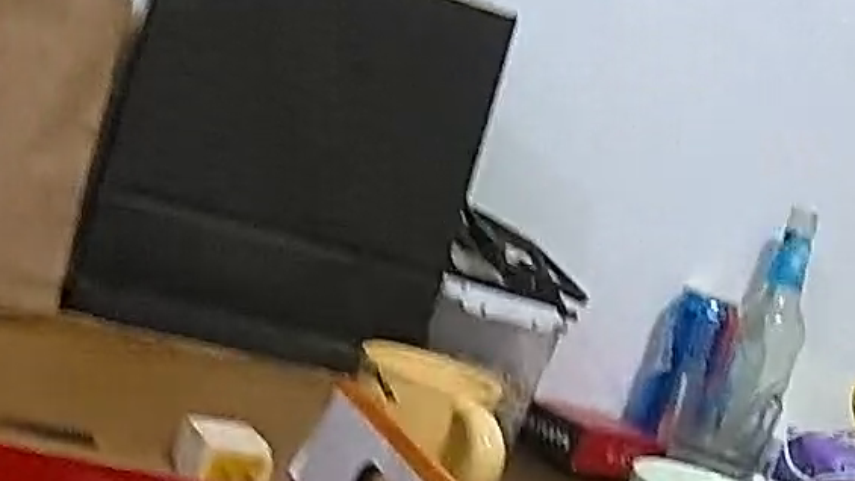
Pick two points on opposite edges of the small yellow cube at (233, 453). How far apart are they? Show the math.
Actual size ≈ 5.9 cm
Edges: (172, 442), (275, 461)
Apparent size = √((275 − 172)² + (461 − 442)²) = 105 px
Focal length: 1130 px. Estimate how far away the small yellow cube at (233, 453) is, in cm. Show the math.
Depth = focal length × actual size / apparent size = 1130 × 5.9 / 105 = 63.5 cm
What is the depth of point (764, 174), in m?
1.00
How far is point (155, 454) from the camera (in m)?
0.63
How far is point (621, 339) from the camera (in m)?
1.00
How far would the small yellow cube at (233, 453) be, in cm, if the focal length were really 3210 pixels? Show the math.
Depth = focal length × actual size / apparent size = 3210 × 5.9 / 105 = 180.4 cm
